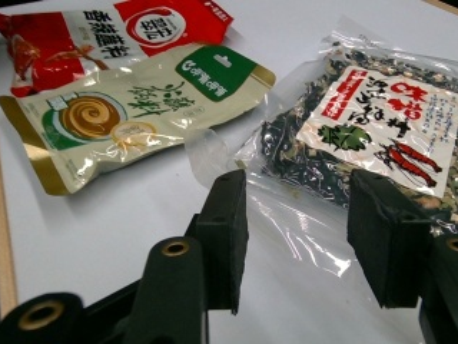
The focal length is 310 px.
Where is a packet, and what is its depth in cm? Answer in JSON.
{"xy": [93, 125], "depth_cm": 22.1}
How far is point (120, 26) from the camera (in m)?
0.343
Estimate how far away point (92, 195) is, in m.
0.199
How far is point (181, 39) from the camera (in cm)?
32.7
